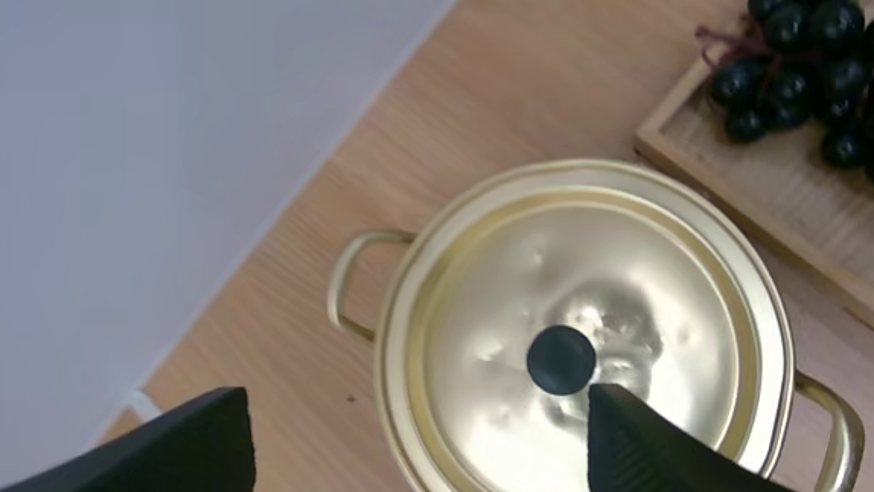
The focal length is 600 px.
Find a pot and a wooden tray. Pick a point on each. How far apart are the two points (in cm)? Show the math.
Pot: at (600, 259), depth ~ 20.7 cm
Wooden tray: at (821, 217), depth ~ 25.2 cm
Offset in the image plane ~ 10.6 cm
Depth offset = 25.2 - 20.7 = 4.5 cm
Total distance = sqrt(offset in the image plane**2 + depth offset**2) = sqrt(10.6**2 + 4.5**2) = 11.5 cm
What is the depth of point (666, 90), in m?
0.277
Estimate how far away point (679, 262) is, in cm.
20.2
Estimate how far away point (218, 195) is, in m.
0.319
